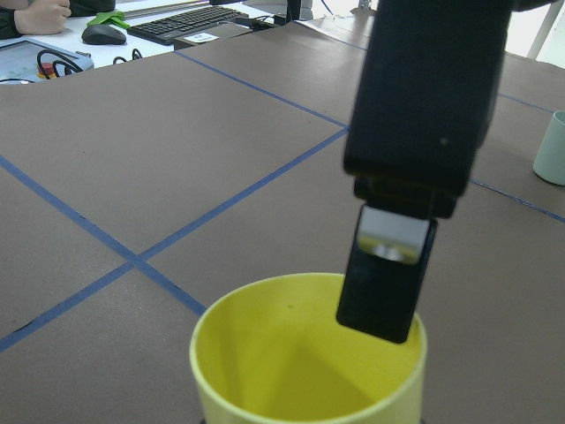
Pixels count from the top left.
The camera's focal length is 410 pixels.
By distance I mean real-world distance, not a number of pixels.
Estimate the distance that separates point (150, 359) and point (437, 155). No need to be exact.
27 centimetres
delta depth point (63, 71) vs point (437, 155)? No need to be exact.
62 centimetres
Work out whether point (302, 124) or point (150, 359) is the more distant one.
point (302, 124)
Hey, which is nearer the camera, point (190, 160) or point (418, 340)?
point (418, 340)
how far away is point (202, 338) from point (418, 340)
No need to be exact.
7 centimetres
How far away does point (202, 338) sit from the point where this was shot? No need to be exact.
14 centimetres
